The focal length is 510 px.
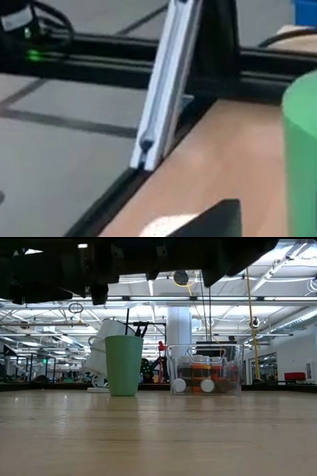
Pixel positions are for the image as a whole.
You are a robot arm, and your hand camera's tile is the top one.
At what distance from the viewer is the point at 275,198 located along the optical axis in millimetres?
313

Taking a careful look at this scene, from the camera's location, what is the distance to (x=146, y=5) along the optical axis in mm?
3042

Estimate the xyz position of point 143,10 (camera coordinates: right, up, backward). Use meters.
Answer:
(-0.067, 0.614, -3.002)

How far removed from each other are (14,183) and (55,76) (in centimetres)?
141.2

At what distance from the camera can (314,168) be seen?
13.5cm

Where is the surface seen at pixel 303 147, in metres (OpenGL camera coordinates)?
(0.040, -0.008, -0.136)

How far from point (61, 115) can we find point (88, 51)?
1.747 metres

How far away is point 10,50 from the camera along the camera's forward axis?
0.551 meters

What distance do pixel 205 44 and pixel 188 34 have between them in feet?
0.087

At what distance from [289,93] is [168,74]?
23.6 cm

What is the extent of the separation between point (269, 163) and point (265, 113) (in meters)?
0.069

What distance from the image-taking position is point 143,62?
0.487 m

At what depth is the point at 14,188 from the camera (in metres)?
1.850

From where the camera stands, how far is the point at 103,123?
7.083 ft

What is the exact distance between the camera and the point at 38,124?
7.278ft

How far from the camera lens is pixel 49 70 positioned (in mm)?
533

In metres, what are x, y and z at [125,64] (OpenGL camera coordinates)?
(-0.028, 0.050, -0.492)
